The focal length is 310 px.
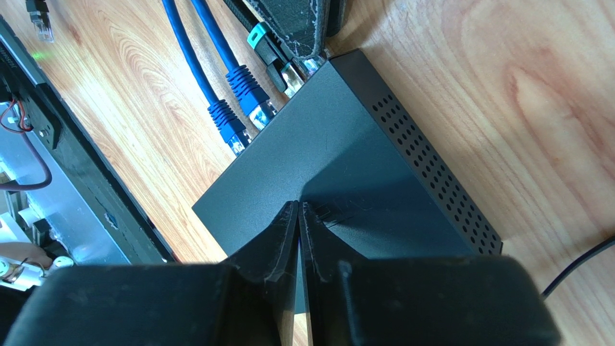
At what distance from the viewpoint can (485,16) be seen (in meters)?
0.098

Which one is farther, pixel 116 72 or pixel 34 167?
pixel 34 167

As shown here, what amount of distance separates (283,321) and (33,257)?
0.956 m

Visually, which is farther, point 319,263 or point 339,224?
point 339,224

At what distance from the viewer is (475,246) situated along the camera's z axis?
0.362 feet

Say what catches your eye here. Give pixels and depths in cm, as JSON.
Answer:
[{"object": "switch", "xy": [339, 166], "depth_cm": 12.5}, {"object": "plug", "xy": [280, 66], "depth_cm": 13.1}]

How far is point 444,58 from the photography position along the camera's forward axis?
11.0 centimetres

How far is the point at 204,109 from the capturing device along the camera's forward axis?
202 millimetres

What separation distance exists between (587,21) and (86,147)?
44.6 cm

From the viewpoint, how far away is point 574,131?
9.8 centimetres

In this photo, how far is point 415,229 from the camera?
0.387 feet

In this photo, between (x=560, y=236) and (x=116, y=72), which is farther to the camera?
(x=116, y=72)

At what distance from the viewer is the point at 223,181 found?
0.175 meters

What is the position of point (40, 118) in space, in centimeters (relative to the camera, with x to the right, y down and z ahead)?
(-32.7, -6.6, 38.1)

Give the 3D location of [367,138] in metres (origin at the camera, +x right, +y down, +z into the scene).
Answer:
(0.023, -0.012, 0.112)

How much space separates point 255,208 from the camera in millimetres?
170

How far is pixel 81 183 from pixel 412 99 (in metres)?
0.463

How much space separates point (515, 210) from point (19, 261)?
98.7cm
